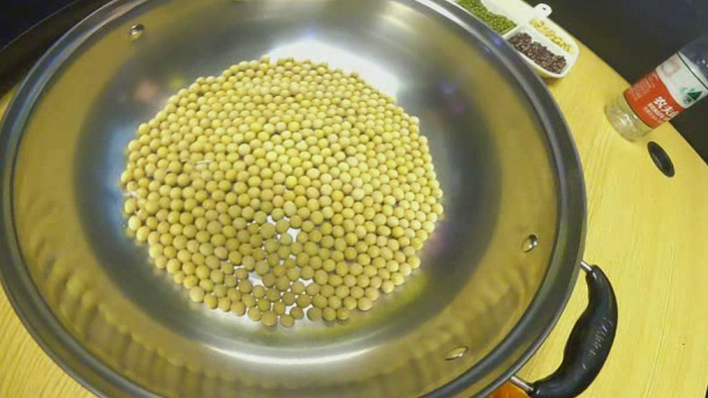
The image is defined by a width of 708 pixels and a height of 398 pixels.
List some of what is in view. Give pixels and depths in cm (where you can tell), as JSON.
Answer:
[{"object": "wooden table", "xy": [639, 262], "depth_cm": 23.9}, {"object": "bottle", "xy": [680, 81], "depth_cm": 25.2}, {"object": "black handle", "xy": [584, 340]}]

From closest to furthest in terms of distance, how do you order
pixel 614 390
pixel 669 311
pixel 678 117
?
1. pixel 614 390
2. pixel 669 311
3. pixel 678 117

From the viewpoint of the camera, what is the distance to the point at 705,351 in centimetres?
20.2

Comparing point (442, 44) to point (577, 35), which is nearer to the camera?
point (442, 44)

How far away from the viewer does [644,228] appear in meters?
0.263

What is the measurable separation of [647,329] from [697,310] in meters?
0.101

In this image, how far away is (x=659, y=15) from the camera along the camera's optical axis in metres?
0.323

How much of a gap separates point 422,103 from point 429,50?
1.52 inches

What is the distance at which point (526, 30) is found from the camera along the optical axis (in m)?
0.369

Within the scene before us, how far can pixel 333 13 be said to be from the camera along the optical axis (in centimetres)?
20.6

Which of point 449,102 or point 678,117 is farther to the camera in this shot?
point 678,117

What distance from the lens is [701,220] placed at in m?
0.303

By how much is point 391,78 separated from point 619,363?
0.878ft

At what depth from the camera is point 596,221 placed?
0.822ft

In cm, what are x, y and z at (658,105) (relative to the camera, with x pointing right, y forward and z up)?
(31.1, 28.5, 12.3)

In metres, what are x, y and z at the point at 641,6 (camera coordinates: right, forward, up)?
(0.364, 0.335, 0.323)

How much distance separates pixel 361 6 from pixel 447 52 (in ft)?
0.208

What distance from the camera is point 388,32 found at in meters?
0.210
